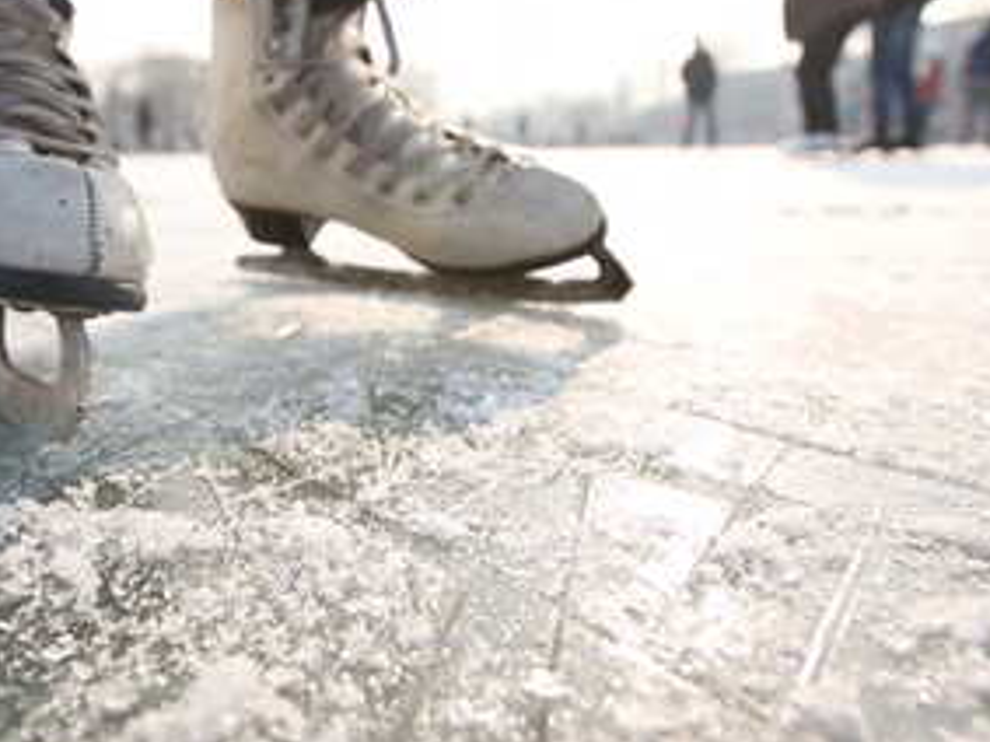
**Question:** Estimate depth: the skate blade at (453, 281). Report lengths in centimeters. No need to be exact.
**Answer:** 67 centimetres.

**Question:** Estimate depth: the surface at (43, 260). Report lengths in centimeters. No need to be exact.
**Answer:** 40 centimetres.

**Question:** Estimate depth: the surface at (288, 183). Report lengths in centimeters. No need to be exact.
**Answer:** 69 centimetres.

**Question:** Estimate depth: the surface at (306, 183). Report lengths in centimeters. No need to be exact.
**Answer:** 68 centimetres.

